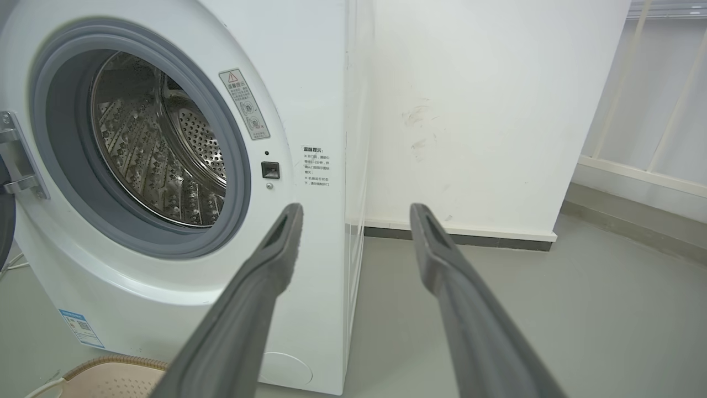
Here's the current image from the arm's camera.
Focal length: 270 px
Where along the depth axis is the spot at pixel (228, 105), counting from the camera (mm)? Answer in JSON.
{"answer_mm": 322}
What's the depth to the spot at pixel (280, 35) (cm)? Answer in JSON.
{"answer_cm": 26.6}
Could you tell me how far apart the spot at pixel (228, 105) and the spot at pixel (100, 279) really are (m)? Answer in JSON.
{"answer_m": 0.421}
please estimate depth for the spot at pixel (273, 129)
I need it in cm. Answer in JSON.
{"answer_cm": 32.7}
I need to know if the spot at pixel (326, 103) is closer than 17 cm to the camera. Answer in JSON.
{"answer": false}
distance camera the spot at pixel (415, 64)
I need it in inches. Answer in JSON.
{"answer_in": 31.8}
